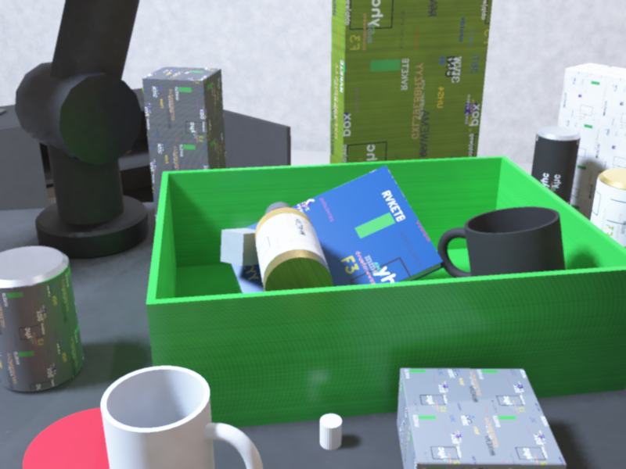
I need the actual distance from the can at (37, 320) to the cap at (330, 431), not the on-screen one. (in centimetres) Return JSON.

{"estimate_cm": 25.9}

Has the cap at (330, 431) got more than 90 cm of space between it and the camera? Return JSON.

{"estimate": false}

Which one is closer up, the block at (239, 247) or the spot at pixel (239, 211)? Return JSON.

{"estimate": "block at (239, 247)"}

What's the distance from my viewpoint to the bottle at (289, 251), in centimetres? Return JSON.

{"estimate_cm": 57.9}

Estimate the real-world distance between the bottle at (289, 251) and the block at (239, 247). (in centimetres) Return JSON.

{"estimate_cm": 10.9}

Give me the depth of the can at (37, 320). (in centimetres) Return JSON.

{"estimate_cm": 59.2}

